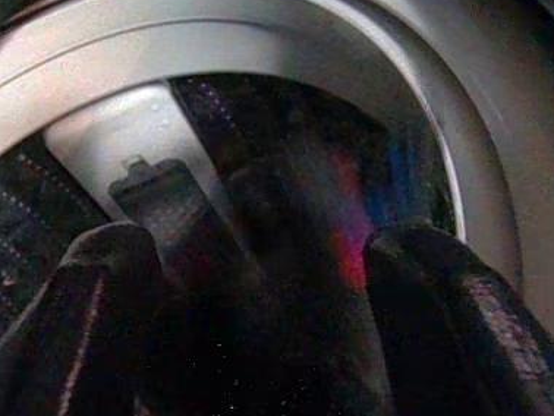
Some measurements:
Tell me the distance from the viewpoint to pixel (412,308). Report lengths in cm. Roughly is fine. 8 cm
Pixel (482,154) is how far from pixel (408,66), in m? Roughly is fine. 0.06 m
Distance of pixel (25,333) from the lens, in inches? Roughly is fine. 3 in
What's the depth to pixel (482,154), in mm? 254 mm
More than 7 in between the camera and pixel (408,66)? Yes
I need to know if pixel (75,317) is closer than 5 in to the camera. Yes
